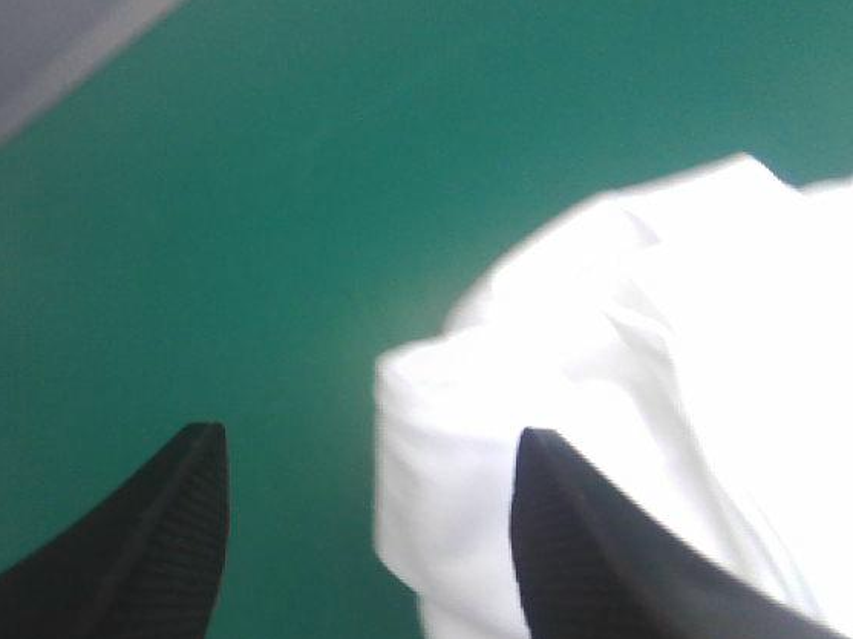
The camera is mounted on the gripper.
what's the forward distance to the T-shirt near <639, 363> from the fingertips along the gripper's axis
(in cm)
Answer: around 10.5 centimetres
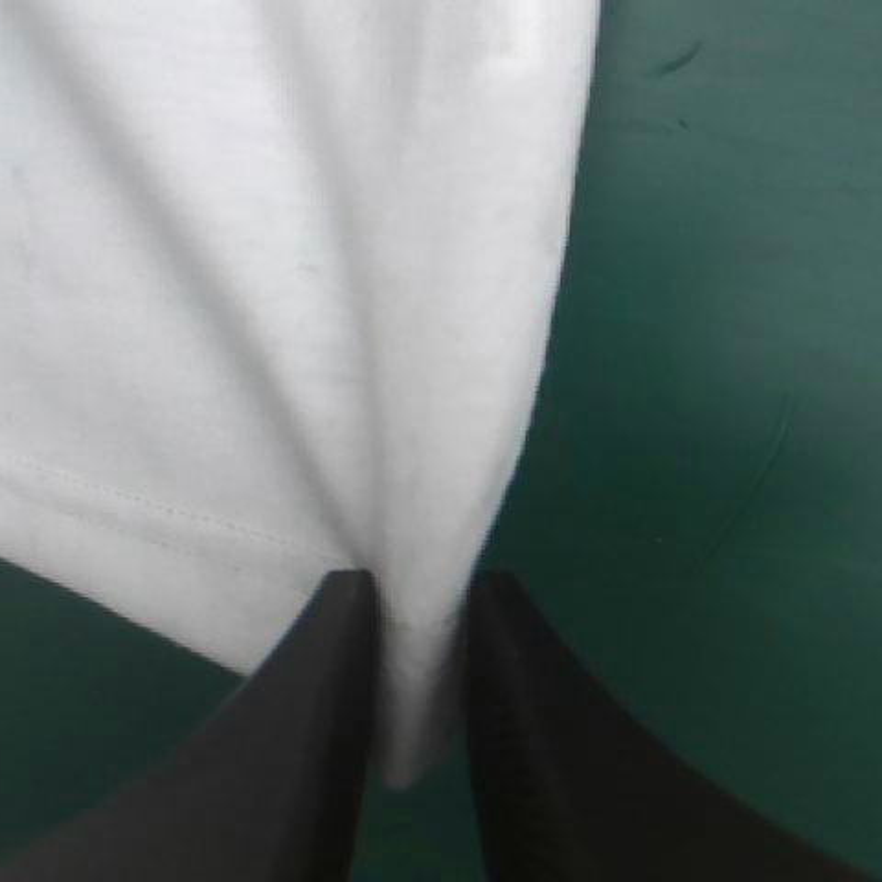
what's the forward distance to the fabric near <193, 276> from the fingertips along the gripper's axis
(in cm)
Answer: around 6.0 centimetres
